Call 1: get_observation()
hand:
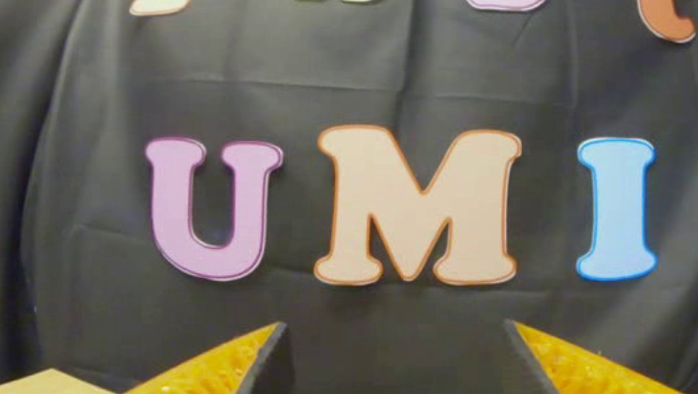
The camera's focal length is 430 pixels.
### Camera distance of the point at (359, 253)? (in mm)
713

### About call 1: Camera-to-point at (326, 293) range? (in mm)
726

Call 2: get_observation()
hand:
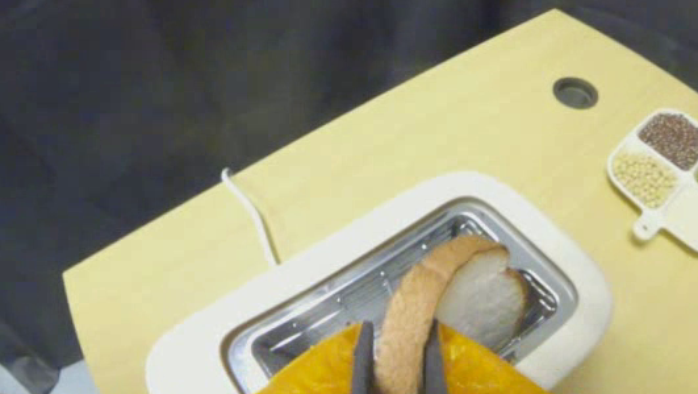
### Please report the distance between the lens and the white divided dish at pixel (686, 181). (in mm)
323

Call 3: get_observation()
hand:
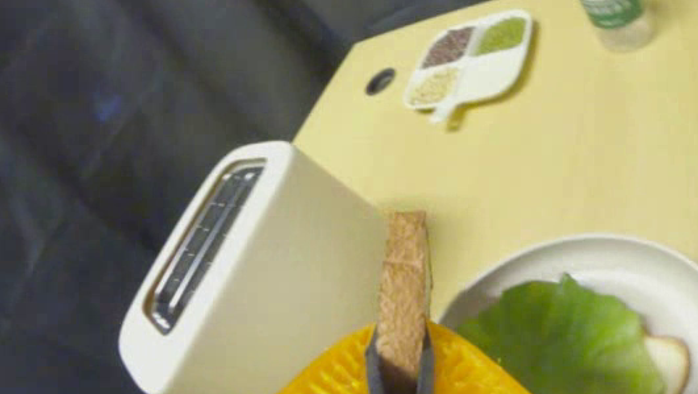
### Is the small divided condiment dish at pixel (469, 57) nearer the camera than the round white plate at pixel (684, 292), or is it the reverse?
round white plate

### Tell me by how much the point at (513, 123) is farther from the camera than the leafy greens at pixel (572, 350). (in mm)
173

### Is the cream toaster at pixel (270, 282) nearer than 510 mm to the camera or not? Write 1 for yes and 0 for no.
1

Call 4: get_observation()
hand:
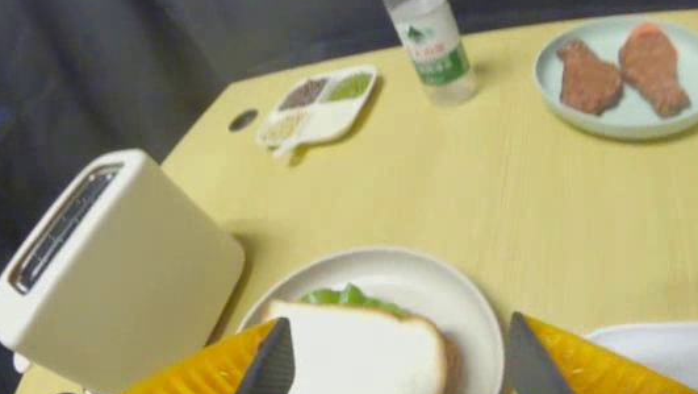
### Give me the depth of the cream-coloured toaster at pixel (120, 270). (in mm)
299

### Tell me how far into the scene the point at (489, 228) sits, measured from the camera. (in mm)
333

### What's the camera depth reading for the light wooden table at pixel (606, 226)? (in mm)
279

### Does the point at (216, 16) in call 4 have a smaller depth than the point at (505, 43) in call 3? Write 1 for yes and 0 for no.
0

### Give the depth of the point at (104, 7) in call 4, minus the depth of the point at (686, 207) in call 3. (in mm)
478

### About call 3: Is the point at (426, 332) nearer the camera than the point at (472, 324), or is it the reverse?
point at (426, 332)

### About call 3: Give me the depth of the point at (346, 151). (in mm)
563

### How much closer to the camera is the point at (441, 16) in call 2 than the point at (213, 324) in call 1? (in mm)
150

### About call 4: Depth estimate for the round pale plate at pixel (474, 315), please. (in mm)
270

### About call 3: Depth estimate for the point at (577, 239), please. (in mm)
246

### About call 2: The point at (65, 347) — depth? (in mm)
909

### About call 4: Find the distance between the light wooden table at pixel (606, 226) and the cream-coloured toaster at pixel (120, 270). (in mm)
371

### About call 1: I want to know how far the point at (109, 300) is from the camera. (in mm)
780

